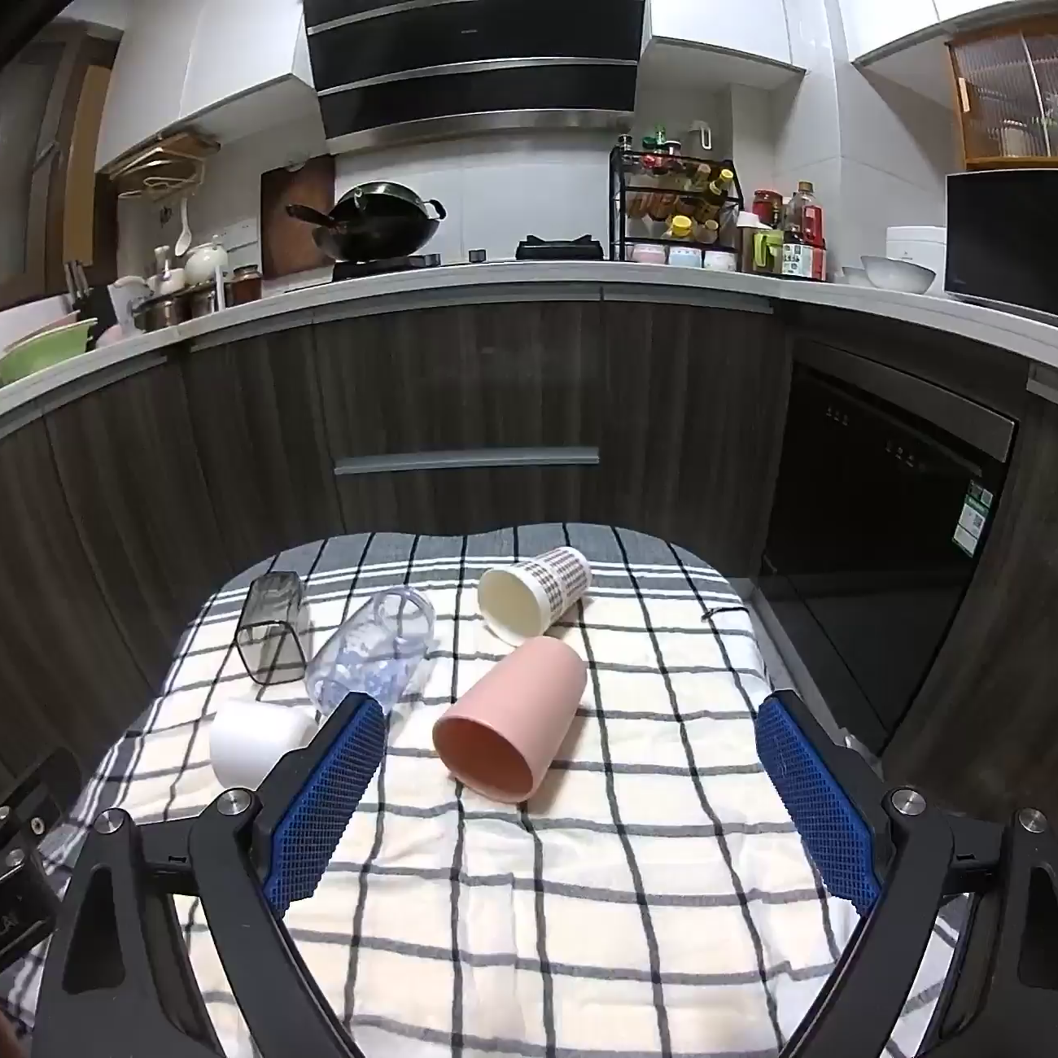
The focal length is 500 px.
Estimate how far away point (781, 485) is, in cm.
104.2
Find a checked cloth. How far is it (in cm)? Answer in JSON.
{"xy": [650, 905], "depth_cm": 23.5}
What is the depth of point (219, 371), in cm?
88.4
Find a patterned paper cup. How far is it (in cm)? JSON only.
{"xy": [523, 596], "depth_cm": 42.1}
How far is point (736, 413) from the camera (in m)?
1.016
